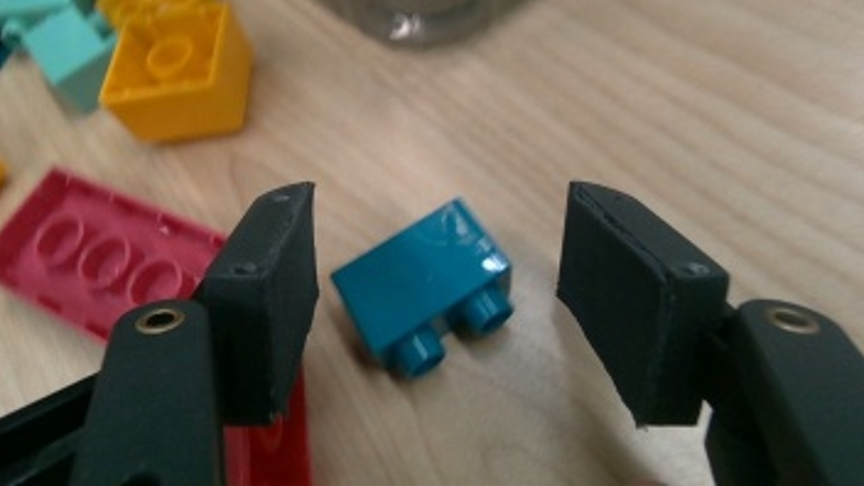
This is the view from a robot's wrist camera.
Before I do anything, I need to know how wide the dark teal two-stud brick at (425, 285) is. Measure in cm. 2 cm
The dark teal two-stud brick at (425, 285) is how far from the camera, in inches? 4 in
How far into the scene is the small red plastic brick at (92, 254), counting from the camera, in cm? 13 cm
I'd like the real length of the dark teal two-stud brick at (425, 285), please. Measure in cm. 3 cm
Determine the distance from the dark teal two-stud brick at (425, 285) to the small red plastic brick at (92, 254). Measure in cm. 8 cm
